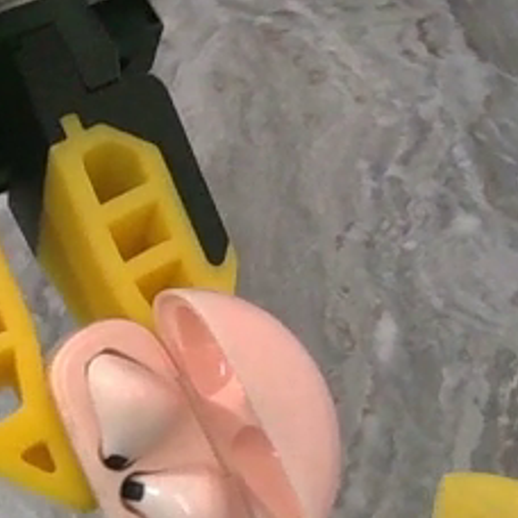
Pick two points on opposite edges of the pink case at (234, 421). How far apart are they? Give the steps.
Actual size ~ 4.1 cm
Edge pixels: (92, 485), (323, 383)
Apparent size = sqrt((323 - 92)**2 + (485 - 383)**2) = 253 px
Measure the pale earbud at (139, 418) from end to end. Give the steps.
Actual size ~ 1.5 cm
Edge pixels: (127, 359), (146, 453)
Apparent size = sqrt((146 - 127)**2 + (453 - 359)**2) = 96 px
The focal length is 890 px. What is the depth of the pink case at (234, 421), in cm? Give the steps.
Distance = focal length * actual size / apparent size = 890 * 4.1 / 253 = 14.4 cm
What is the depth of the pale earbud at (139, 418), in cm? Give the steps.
Distance = focal length * actual size / apparent size = 890 * 1.5 / 96 = 13.9 cm
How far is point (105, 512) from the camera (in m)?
0.148
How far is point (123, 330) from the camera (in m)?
0.152
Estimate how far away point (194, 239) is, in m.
0.167
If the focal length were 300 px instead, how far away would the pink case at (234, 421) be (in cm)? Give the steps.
Distance = focal length * actual size / apparent size = 300 * 4.1 / 253 = 4.9 cm
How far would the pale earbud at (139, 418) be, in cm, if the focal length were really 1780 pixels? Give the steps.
Distance = focal length * actual size / apparent size = 1780 * 1.5 / 96 = 27.8 cm
